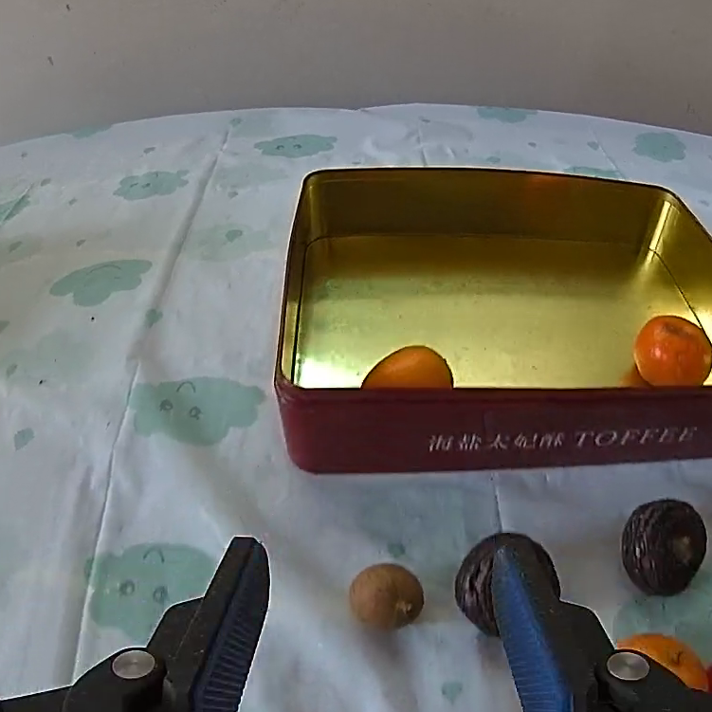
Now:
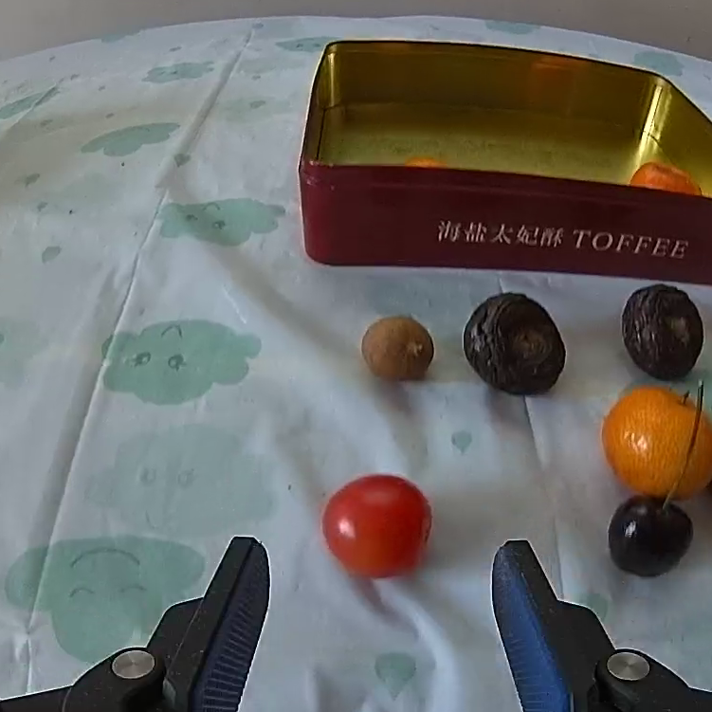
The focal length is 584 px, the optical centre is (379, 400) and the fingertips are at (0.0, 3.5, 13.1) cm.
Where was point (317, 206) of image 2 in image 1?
[296, 423]
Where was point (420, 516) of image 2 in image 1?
out of view
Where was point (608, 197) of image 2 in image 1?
[613, 401]
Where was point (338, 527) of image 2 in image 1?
out of view
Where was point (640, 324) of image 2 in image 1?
[641, 552]
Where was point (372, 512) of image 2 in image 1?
out of view
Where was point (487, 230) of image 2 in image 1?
[482, 440]
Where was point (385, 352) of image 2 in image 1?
[373, 608]
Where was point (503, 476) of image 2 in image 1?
out of view
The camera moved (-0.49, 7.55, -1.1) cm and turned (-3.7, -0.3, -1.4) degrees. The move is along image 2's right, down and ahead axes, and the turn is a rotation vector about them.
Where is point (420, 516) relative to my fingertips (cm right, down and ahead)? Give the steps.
Match in image 1: out of view, so can't triangulate
Depth ~ 16.2 cm
Right of the camera = (x - centre x) * depth / focal length = (420 - 379) * 16.2 / 584 = 1.1 cm
Down from the camera = (y - centre y) * depth / focal length = (516 - 400) * 16.2 / 584 = 3.2 cm
From the fingertips = (right, down, depth) - fingertips = (1.1, 3.2, 16.2) - (0.0, 3.5, 13.1) = (1.1, -0.3, 3.1) cm
Is that point where the fingertips would close? no
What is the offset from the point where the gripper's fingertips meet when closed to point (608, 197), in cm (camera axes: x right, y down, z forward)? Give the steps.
Match in image 1: (613, 401)
Lens distortion: too large to triangulate
Depth ~ 22.6 cm
Right of the camera ~ 9.8 cm
Down from the camera ~ -8.7 cm
From the fingertips = (right, down, depth) - fingertips = (9.8, -8.7, 22.6) - (0.0, 3.5, 13.1) = (9.8, -12.2, 9.5) cm
Is that point where the fingertips would close? no
